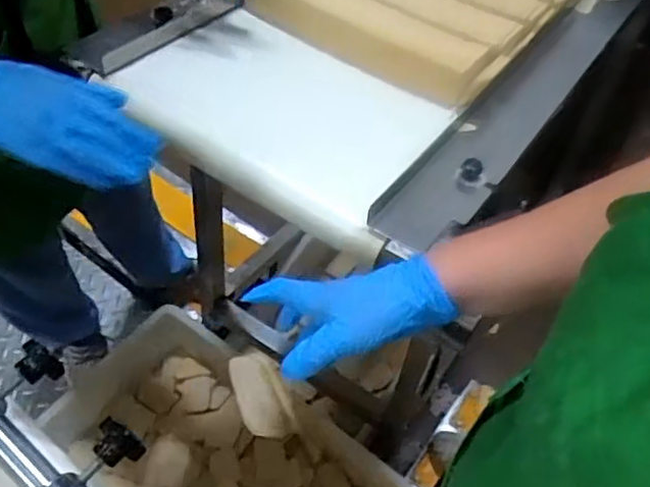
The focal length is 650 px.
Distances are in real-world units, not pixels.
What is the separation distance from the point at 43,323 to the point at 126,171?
2.959ft

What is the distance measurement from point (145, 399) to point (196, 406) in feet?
0.37

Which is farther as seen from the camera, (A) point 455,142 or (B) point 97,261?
(B) point 97,261

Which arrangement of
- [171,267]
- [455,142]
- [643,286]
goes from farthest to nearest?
1. [171,267]
2. [455,142]
3. [643,286]

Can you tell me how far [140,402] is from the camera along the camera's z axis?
4.644 feet

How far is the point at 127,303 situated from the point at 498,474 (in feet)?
4.63

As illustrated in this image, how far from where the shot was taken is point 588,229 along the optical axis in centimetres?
43.1

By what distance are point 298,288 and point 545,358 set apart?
0.24 m

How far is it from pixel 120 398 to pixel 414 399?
24.78 inches

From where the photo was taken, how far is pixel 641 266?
0.912 feet

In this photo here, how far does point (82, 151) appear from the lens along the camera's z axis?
0.57 metres

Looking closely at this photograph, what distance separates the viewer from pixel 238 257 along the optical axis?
1765 millimetres

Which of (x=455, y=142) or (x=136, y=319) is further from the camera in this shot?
(x=136, y=319)

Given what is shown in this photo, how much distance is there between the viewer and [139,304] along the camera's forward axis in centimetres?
163.2

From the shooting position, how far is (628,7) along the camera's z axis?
1.11 metres

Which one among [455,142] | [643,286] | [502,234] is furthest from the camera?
[455,142]

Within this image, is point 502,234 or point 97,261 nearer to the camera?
point 502,234

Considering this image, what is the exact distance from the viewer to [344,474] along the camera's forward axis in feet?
4.26

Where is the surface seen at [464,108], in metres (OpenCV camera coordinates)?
(0.182, -0.175, 0.822)

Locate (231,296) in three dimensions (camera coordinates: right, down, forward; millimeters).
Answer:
(-209, 119, 1487)

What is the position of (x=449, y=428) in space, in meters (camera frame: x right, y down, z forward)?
(0.270, 0.396, 1.399)

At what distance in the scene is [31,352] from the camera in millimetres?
504

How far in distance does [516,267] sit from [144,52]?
0.59m
